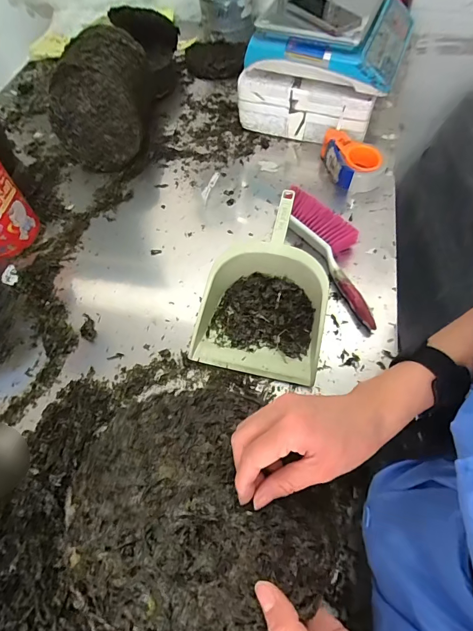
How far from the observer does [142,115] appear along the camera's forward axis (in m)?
0.984

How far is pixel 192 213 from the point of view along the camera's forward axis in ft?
2.745

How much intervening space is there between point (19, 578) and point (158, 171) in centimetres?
85.4

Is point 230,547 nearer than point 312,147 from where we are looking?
Yes

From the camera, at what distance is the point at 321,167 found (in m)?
0.930

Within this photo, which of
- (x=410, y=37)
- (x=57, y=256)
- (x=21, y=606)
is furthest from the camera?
(x=410, y=37)

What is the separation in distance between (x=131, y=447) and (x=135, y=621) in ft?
0.375

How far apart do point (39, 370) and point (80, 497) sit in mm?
474

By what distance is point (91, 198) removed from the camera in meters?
0.887

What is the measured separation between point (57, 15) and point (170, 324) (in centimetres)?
153.1

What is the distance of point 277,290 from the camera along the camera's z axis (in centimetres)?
67.8

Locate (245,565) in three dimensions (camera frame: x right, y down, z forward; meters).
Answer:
(0.006, 0.171, 0.248)

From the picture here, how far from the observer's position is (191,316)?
2.282 ft

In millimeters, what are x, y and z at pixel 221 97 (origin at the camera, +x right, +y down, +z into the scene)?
(-45, -650, 1079)

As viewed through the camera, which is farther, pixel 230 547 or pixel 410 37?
pixel 410 37

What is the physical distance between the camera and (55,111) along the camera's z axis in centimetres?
84.9

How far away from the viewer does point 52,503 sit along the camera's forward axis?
523mm

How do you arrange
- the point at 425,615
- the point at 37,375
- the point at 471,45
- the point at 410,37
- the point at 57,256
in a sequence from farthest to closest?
the point at 471,45 > the point at 410,37 > the point at 57,256 > the point at 37,375 > the point at 425,615

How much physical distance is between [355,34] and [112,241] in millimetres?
686

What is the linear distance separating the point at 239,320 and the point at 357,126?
60.6 centimetres

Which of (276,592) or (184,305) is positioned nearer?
(276,592)

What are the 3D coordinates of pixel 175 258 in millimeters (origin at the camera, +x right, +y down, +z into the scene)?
(-129, -122, 769)

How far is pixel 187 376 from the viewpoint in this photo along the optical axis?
2.099 feet
